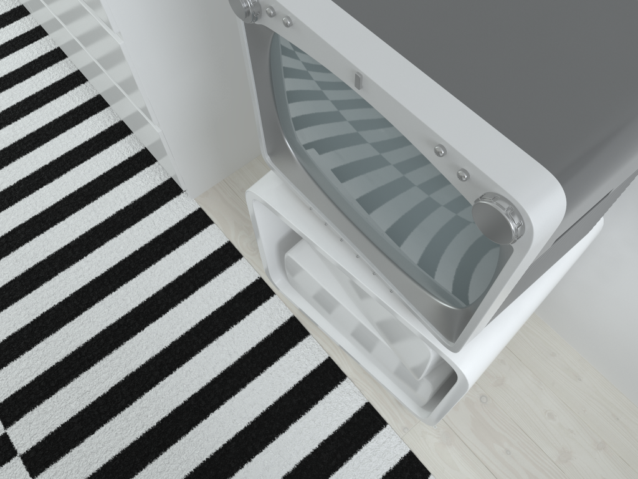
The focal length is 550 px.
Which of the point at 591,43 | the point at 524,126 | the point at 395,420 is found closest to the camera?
the point at 524,126

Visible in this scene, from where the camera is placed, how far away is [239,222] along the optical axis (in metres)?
1.40

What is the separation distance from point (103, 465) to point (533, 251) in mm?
1019

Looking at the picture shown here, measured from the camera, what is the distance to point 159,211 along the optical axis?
1.42 meters

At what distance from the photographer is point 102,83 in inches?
54.7

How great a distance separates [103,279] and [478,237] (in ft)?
3.44

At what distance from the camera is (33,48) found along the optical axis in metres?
1.70

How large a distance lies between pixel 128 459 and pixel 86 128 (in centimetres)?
91

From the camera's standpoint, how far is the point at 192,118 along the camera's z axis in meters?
1.22

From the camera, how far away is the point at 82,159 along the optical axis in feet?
4.93

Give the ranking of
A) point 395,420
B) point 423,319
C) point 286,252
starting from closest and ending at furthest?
point 423,319
point 286,252
point 395,420

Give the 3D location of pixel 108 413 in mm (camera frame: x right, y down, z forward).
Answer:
(-450, 371, 1183)

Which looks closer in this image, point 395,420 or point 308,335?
point 395,420

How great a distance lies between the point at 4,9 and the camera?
5.89 ft

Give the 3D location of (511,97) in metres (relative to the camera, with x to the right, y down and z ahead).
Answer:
(0.16, -0.12, 0.47)

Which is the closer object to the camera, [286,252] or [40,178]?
[286,252]

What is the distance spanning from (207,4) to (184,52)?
0.33 feet

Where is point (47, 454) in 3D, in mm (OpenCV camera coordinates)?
(-565, 446, 1147)

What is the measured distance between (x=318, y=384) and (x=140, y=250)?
21.7 inches

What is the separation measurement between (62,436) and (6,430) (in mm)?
124

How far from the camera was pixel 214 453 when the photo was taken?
1140 millimetres

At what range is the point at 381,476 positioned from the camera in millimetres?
1111

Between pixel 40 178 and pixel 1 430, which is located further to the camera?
pixel 40 178
